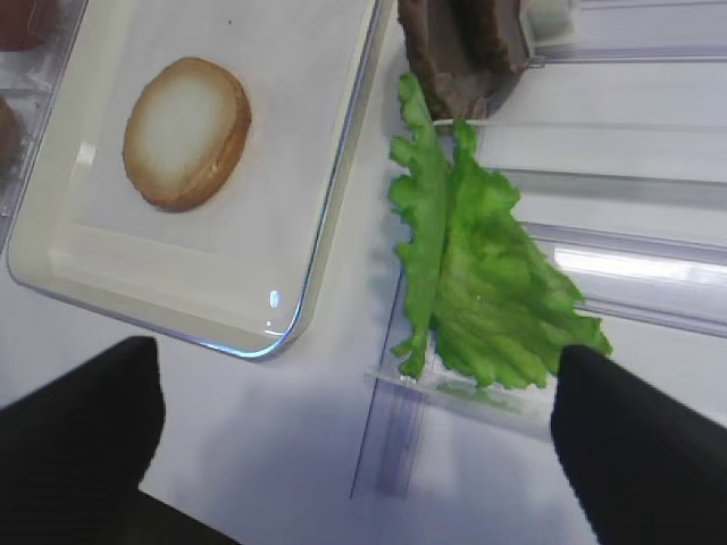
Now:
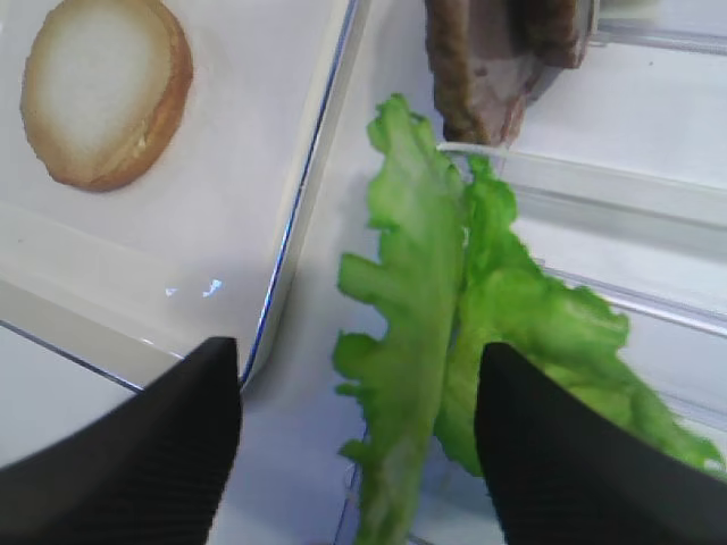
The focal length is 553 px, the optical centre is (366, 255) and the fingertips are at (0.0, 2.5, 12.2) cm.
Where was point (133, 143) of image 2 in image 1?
[208, 168]
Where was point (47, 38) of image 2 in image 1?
[143, 103]
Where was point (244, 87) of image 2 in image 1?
[289, 124]
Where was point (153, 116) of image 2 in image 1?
[223, 147]
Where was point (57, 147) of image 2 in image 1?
[150, 178]
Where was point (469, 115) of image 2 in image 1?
[439, 99]
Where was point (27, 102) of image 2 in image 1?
[128, 149]
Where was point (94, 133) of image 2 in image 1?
[178, 165]
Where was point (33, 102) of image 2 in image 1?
[132, 149]
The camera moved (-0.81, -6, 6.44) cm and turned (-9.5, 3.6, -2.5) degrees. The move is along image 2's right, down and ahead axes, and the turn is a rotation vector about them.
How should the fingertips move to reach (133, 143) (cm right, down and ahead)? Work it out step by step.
Same point in image 1: (208, 168)
Lens distortion: small
Without the rotation = (208, 168) rotated by (9.5, -3.6, 2.5) degrees = (168, 60)
Disparity in y = 60 - 143 = -83 px
Pixels from centre = 60 - 255 = -195 px
Depth = (focal length × move down - pixels from centre × move ahead) / disparity = (553 × (-6) - (-195) × 6.44) / (-83) = (-3318 - (-1255.8)) / (-83) = -2062.2 / (-83) = 24.8 cm
Right of the camera = (x - centre x) × depth / focal length = (133 - 366) × 24.8 / 553 = -10.4 cm
Down from the camera = (y - centre y) × depth / focal length = (143 - 255) × 24.8 / 553 = -5.0 cm
From the fingertips = (right, down, depth) - fingertips = (-10.4, -5.0, 24.8) - (0.0, 2.5, 12.2) = (-10.4, -7.5, 12.6) cm
If I closed now, would that point be between the fingertips? no
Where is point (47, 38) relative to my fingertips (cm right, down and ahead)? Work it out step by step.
Same point in image 1: (143, 103)
Lens distortion: small
Without the rotation = (143, 103) rotated by (9.5, -3.6, 2.5) degrees = (95, -19)
Disparity in y = -19 - 38 = -57 px
Pixels from centre = -19 - 255 = -274 px
Depth = (focal length × move down - pixels from centre × move ahead) / disparity = (553 × (-6) - (-274) × 6.44) / (-57) = (-3318 - (-1764.56)) / (-57) = -1553.44 / (-57) = 27.3 cm
Right of the camera = (x - centre x) × depth / focal length = (47 - 366) × 27.3 / 553 = -15.7 cm
Down from the camera = (y - centre y) × depth / focal length = (38 - 255) × 27.3 / 553 = -10.7 cm
From the fingertips = (right, down, depth) - fingertips = (-15.7, -10.7, 27.3) - (0.0, 2.5, 12.2) = (-15.7, -13.2, 15.1) cm
If I closed now, would that point be between the fingertips? no
